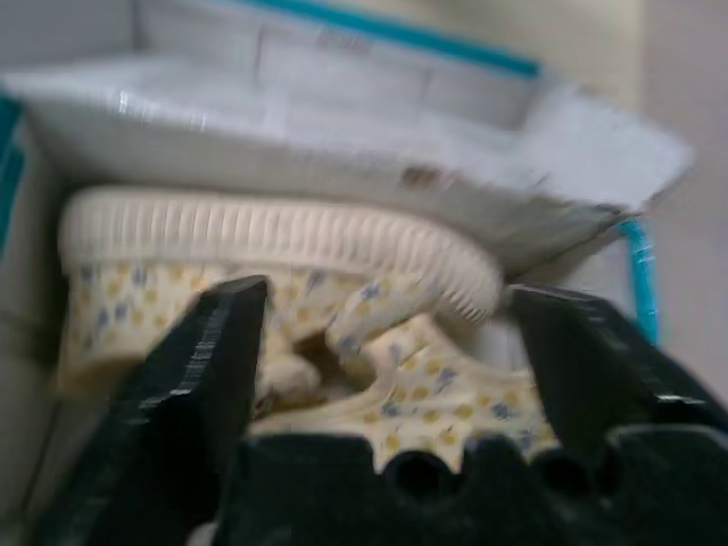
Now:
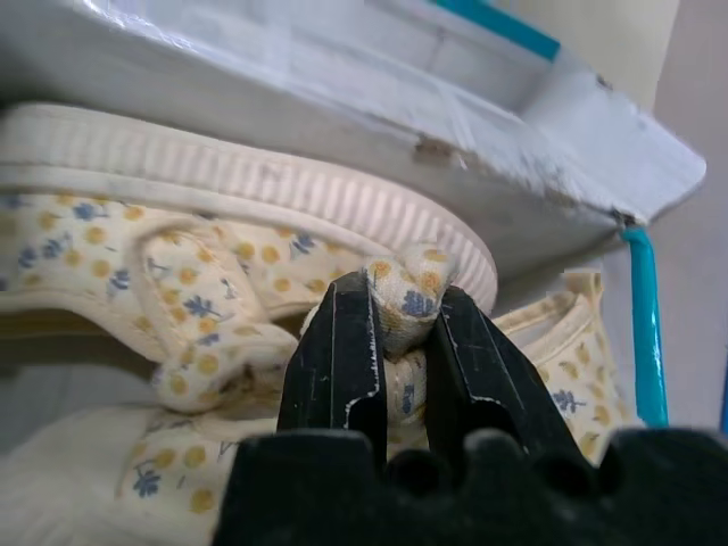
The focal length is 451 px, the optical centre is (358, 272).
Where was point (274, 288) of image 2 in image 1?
[295, 320]
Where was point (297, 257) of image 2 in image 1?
[311, 291]
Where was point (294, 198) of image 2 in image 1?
[303, 241]
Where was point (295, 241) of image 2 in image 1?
[308, 278]
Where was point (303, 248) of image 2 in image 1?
[316, 283]
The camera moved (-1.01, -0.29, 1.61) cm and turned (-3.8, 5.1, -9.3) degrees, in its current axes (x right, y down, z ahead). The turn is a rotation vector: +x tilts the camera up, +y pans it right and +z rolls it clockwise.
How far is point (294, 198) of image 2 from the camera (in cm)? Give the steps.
Same point in image 1: (303, 241)
Lens distortion: small
With the camera's turn undone = (303, 241) rotated by (3.8, -5.1, 9.3) degrees = (270, 198)
Parallax in x = 270 − 294 = -24 px
Pixels from centre = 270 − 358 = -88 px
Depth = (focal length × move right − pixels from centre × move ahead) / parallax = (451 × (-1.01) − (-88) × 1.61) / (-24) = (-455.51 − (-141.68)) / (-24) = -313.83 / (-24) = 13.1 cm
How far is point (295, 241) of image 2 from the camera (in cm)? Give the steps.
Same point in image 1: (308, 278)
Lens distortion: small
With the camera's turn undone = (308, 278) rotated by (3.8, -5.1, 9.3) degrees = (269, 236)
Parallax in x = 269 − 295 = -26 px
Pixels from centre = 269 − 358 = -89 px
Depth = (focal length × move right − pixels from centre × move ahead) / parallax = (451 × (-1.01) − (-89) × 1.61) / (-26) = (-455.51 − (-143.29)) / (-26) = -312.22 / (-26) = 12.0 cm
